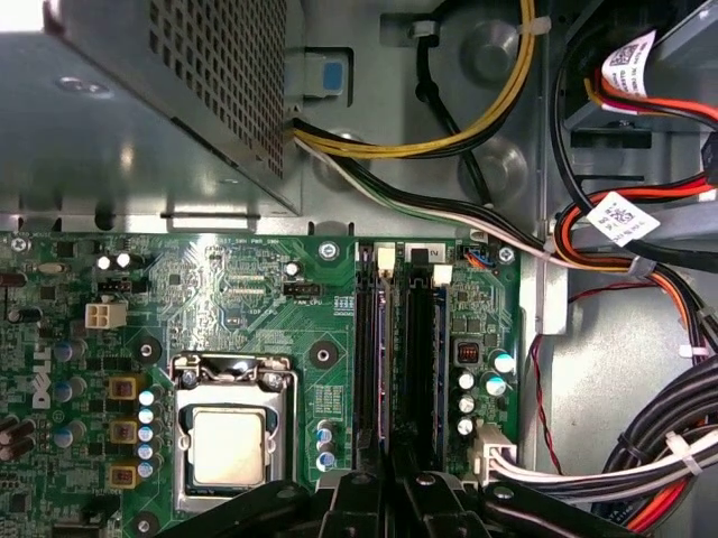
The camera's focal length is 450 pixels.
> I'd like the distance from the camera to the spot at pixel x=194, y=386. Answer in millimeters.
183 mm
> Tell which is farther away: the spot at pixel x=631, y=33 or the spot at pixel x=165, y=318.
The spot at pixel x=165, y=318
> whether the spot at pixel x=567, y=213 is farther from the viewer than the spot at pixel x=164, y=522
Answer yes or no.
No
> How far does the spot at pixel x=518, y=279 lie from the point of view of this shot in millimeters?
182 mm
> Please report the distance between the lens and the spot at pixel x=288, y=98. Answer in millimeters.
165 mm
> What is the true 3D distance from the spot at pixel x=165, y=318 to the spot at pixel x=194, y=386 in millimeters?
31 mm
